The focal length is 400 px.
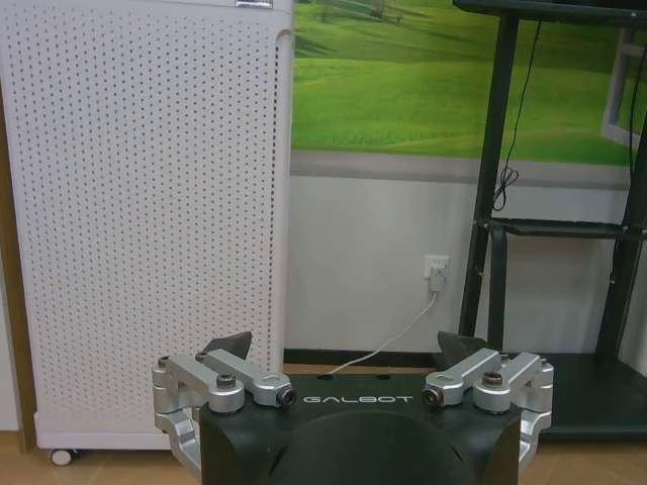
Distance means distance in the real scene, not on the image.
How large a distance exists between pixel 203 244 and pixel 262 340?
0.25 meters

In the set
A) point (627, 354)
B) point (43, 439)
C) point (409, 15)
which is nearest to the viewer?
point (43, 439)

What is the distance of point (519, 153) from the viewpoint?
52.43 inches

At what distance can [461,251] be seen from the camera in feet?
4.59

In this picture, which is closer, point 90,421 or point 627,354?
point 90,421

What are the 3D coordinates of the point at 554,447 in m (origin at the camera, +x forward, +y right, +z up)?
(1.095, 0.634, -0.553)

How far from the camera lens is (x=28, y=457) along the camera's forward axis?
950 mm

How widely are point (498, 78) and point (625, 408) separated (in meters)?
1.03

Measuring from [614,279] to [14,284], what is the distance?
68.23 inches

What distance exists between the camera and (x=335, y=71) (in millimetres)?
1252

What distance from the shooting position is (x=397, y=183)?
133.9 cm

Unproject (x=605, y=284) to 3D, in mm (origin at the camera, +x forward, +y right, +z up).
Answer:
(1451, 1025, -133)

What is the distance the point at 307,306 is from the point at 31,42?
1031 mm

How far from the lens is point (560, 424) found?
105.9 cm

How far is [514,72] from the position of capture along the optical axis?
1.27m

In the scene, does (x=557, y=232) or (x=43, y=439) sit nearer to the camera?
(x=43, y=439)

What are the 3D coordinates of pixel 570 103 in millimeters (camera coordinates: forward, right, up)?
(1302, 807, 478)

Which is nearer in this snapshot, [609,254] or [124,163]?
[124,163]

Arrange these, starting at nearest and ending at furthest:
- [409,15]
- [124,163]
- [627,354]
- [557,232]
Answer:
[124,163] < [557,232] < [409,15] < [627,354]

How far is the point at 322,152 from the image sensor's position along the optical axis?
4.285 feet

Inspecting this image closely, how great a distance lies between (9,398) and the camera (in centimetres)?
91.5

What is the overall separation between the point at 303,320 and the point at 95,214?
813mm

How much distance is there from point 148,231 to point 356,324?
0.85m
